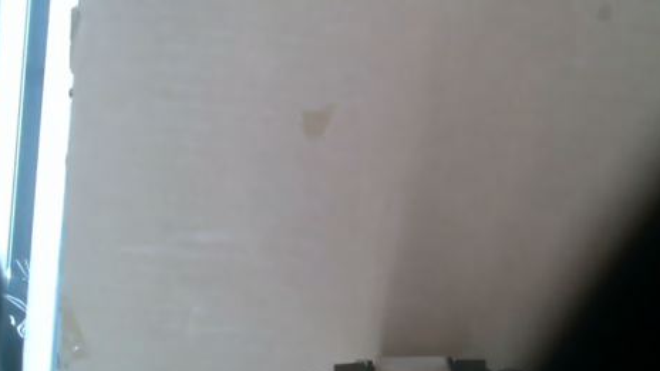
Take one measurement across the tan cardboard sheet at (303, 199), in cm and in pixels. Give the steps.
Physical span ≈ 24.9 cm
Edges: (67, 199), (642, 199)
Span in pixels = 642 − 67 = 575 px
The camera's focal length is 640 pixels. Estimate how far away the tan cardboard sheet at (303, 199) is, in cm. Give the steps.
Depth = focal length × physical span / span in pixels = 640 × 24.9 / 575 = 27.7 cm
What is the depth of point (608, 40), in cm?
28.1
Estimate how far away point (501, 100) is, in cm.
28.0
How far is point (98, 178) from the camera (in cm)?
27.7
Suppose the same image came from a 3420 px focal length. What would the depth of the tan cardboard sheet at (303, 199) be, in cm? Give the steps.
Depth = focal length × physical span / span in pixels = 3420 × 24.9 / 575 = 148.1 cm
